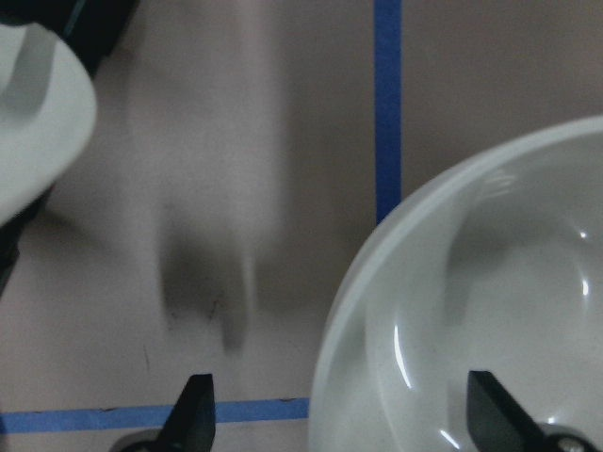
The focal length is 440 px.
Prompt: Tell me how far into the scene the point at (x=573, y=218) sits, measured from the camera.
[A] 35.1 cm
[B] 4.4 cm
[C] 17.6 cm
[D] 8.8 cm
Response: [C] 17.6 cm

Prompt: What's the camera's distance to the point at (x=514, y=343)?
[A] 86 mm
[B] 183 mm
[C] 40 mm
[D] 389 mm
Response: [B] 183 mm

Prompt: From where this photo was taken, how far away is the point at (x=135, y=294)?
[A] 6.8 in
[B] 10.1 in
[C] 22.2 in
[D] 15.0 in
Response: [A] 6.8 in

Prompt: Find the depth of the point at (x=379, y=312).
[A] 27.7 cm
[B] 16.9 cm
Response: [B] 16.9 cm

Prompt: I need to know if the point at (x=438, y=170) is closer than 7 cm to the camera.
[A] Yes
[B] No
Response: [B] No

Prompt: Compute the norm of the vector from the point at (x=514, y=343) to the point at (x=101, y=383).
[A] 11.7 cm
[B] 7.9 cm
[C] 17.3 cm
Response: [C] 17.3 cm

